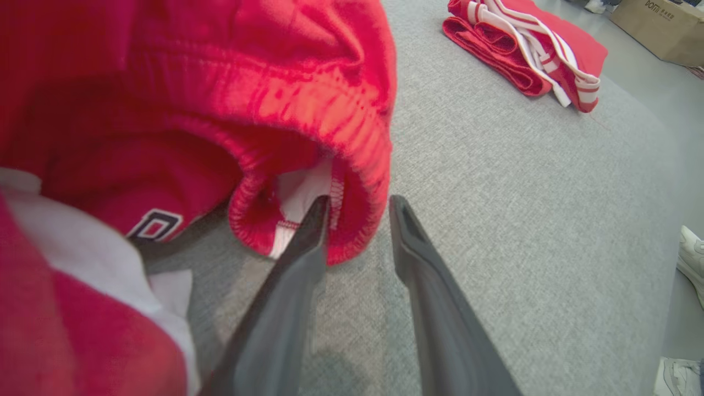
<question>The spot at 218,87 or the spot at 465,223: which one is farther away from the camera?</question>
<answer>The spot at 465,223</answer>
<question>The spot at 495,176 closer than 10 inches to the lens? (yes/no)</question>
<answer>Yes</answer>
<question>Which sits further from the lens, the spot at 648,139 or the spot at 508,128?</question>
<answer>The spot at 648,139</answer>
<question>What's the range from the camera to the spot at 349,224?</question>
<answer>Approximately 4.1 inches</answer>
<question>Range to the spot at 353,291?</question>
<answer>Approximately 4.3 inches</answer>
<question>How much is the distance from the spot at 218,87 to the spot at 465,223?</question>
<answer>Approximately 5.1 inches</answer>
